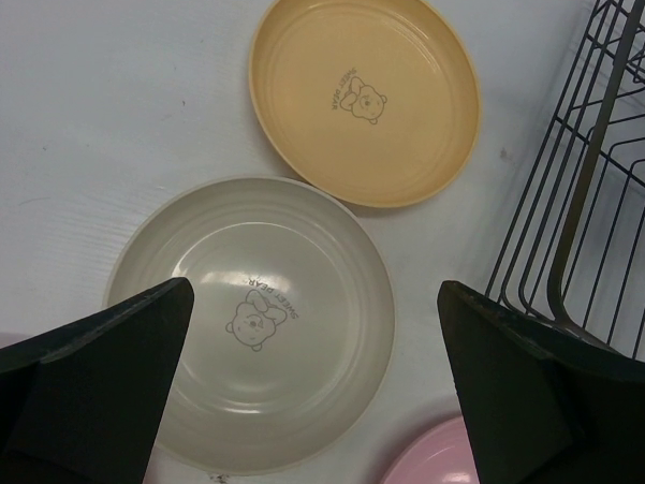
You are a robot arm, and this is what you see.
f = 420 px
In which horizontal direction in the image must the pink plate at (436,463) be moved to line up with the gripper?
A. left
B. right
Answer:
A
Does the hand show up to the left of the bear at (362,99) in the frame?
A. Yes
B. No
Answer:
A
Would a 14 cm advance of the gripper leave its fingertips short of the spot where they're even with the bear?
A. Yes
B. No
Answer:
A
